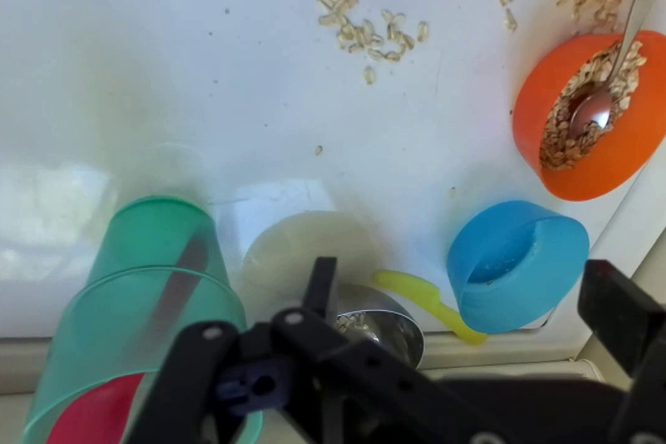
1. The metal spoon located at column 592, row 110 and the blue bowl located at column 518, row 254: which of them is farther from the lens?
Looks like the blue bowl.
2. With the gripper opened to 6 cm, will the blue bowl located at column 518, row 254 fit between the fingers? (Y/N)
N.
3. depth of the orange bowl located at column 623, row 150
Somewhere near 34.5 cm.
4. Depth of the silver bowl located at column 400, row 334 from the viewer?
Maybe 34.9 cm.
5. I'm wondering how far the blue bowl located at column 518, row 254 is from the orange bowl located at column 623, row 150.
About 12.2 cm.
